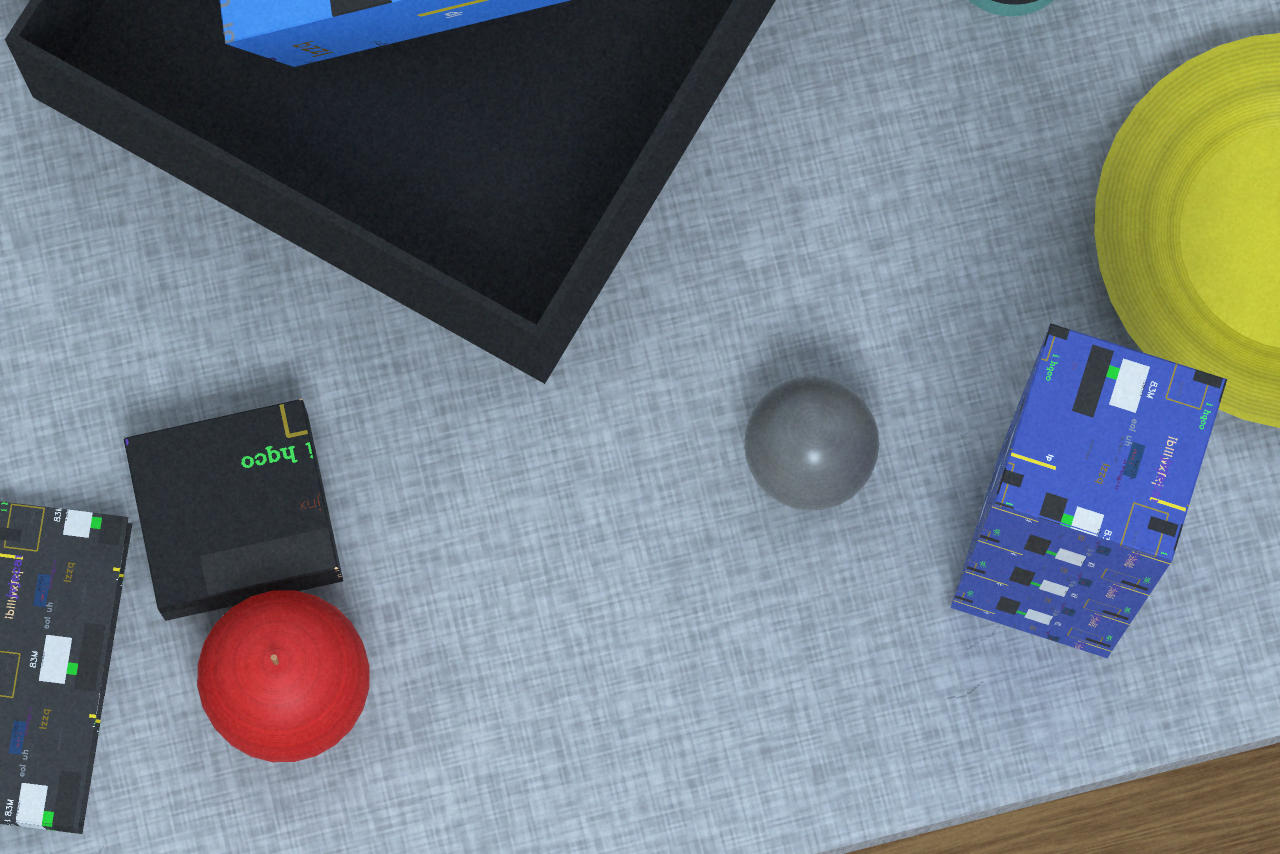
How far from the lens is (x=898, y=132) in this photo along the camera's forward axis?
5.396 ft

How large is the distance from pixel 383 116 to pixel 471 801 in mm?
303

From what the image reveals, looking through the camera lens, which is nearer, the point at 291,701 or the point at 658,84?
the point at 291,701

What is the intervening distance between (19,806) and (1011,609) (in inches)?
16.51

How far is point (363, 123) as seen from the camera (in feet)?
5.39

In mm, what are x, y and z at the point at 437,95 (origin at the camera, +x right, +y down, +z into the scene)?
(-89, -145, 1646)

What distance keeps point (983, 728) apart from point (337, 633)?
27.5 centimetres

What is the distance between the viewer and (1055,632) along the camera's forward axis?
1.57 m

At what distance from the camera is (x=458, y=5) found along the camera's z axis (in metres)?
1.57

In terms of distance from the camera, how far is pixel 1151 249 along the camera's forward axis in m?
1.62

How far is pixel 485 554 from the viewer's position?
62.98 inches

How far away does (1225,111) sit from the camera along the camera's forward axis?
5.370 ft

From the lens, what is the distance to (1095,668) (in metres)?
1.59

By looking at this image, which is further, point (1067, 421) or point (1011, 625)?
point (1011, 625)

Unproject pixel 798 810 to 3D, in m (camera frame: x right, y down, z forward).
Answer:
(0.066, 0.160, 1.573)

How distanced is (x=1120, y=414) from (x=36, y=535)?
1.555ft
